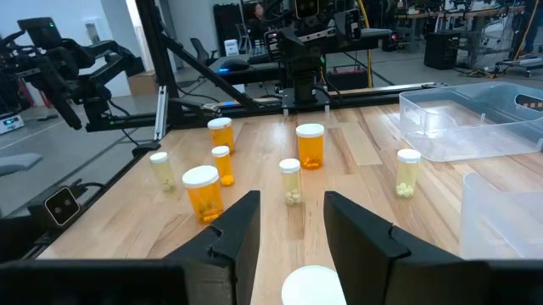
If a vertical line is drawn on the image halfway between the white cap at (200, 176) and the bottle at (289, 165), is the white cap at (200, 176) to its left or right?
Left.
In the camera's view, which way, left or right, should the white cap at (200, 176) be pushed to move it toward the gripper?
Right.
